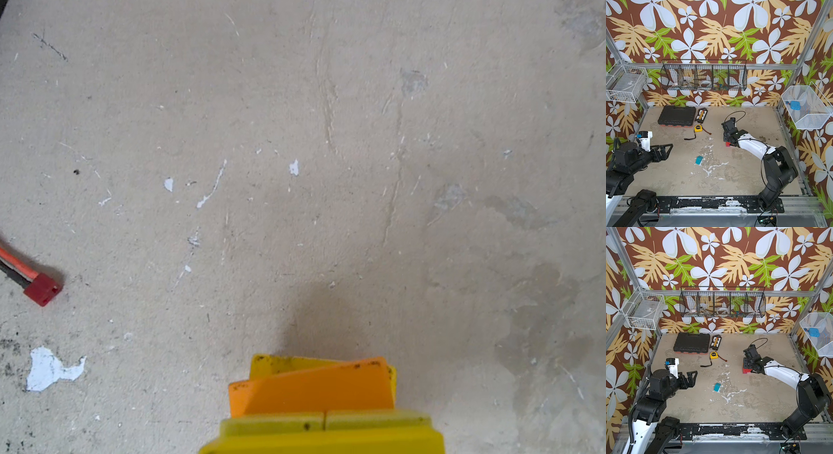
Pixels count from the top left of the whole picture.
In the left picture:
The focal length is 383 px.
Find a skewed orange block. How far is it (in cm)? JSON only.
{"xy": [313, 389], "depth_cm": 13.5}
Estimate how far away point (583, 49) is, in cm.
22.7
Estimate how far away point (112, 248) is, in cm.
21.0
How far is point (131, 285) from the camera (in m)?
0.205
